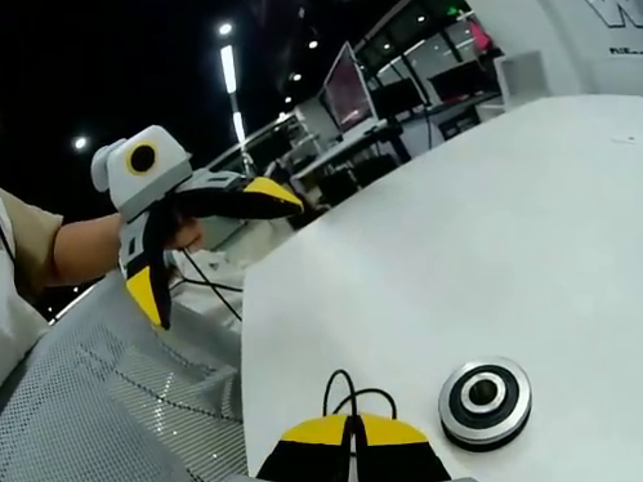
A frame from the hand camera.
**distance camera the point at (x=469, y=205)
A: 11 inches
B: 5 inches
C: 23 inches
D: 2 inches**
A

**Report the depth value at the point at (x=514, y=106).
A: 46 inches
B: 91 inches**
A

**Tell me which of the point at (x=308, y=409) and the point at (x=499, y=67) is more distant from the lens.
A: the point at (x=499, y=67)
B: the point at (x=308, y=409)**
A

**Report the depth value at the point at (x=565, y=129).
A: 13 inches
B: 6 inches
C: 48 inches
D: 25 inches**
A

